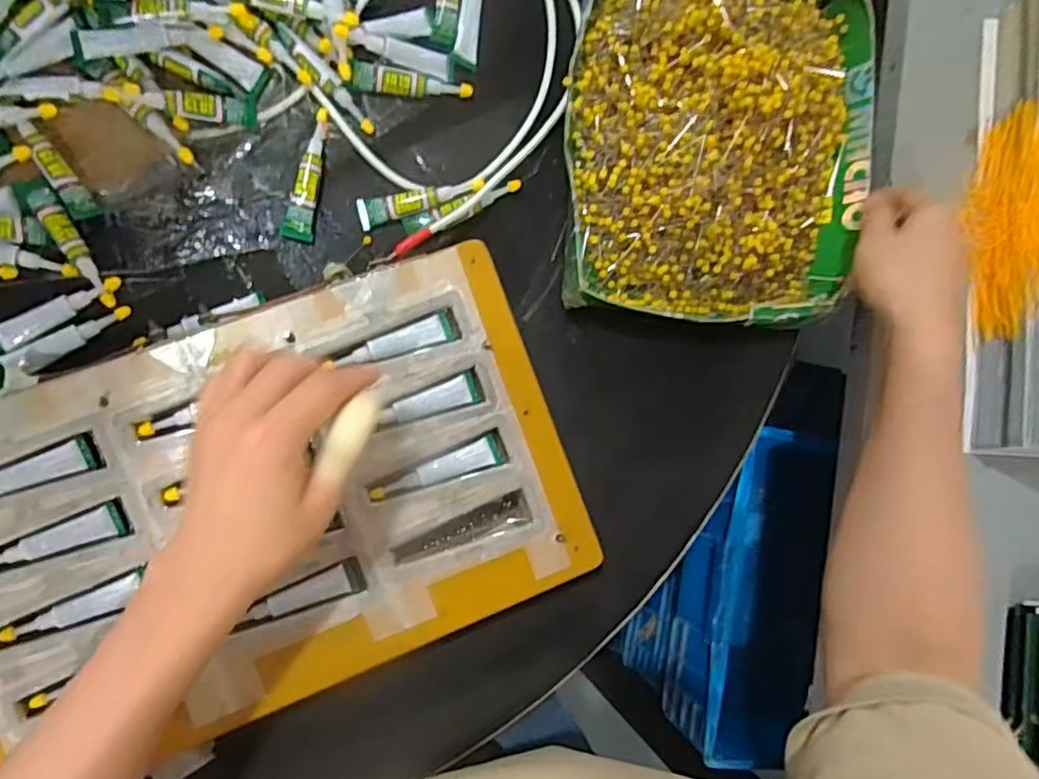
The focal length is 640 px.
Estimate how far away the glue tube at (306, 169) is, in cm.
41.7
